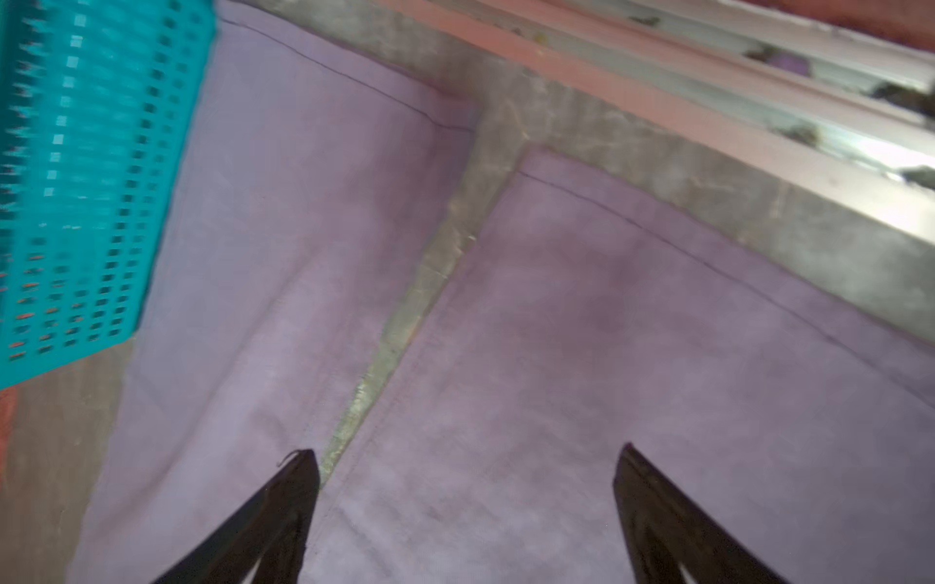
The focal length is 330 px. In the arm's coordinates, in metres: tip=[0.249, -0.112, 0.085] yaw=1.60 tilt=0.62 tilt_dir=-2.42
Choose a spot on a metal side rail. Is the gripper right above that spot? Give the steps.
Metal side rail: at (758, 75)
Going straight down, the gripper lands at: (525, 395)
Offset right in the picture ≈ 0.096 m
Offset up in the picture ≈ 0.136 m
Picture right, in the arm's axes = (cos(yaw), sin(yaw)) = (cos(1.60), sin(1.60)) = (-0.029, 1.000)
Picture up, in the arm's axes = (-sin(yaw), cos(yaw)) = (-1.000, -0.029)
Move = offset right * picture right + offset up * picture up = 0.096 * (-0.029, 1.000) + 0.136 * (-1.000, -0.029) = (-0.139, 0.092) m
New position = tip + move = (0.249, -0.112) + (-0.139, 0.092) = (0.110, -0.020) m
Distance to move = sqrt((-0.139)^2 + 0.092^2) = 0.167 m
Lined up (within 0.02 m)? 0.167 >= 0.02, so no
